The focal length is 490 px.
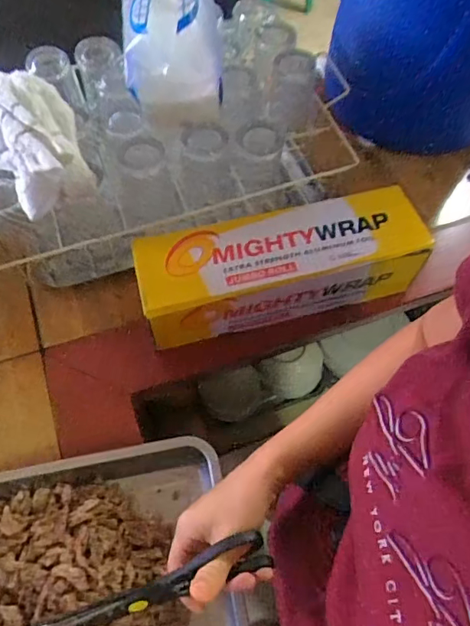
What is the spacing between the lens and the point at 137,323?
0.676 m

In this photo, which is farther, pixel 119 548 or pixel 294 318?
pixel 294 318

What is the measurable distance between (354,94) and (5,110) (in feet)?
1.599

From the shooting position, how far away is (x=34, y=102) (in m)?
0.559

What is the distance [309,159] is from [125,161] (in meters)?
0.315

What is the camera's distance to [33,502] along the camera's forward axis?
554mm

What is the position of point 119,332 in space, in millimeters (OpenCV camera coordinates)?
(-156, 26, 668)

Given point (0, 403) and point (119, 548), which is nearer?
point (119, 548)

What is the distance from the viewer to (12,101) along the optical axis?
0.533 metres

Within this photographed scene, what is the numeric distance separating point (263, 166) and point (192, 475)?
0.401m

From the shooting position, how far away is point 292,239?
0.602m

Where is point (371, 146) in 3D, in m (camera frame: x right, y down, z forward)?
(0.231, -0.281, 0.834)

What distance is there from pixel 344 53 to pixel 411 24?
105mm

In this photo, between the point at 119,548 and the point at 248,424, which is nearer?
the point at 119,548

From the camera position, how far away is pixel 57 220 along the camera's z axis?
0.615 meters

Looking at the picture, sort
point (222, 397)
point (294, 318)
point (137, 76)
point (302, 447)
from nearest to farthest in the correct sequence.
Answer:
1. point (302, 447)
2. point (137, 76)
3. point (294, 318)
4. point (222, 397)

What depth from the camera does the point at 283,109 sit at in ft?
2.430

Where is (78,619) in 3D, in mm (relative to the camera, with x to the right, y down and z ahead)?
(-129, 252, 406)

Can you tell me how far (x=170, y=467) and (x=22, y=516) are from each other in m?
0.167

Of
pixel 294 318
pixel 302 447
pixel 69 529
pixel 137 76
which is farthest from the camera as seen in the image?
pixel 294 318

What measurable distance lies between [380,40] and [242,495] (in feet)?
2.004

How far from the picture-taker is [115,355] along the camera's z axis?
0.661m

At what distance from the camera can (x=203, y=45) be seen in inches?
25.69
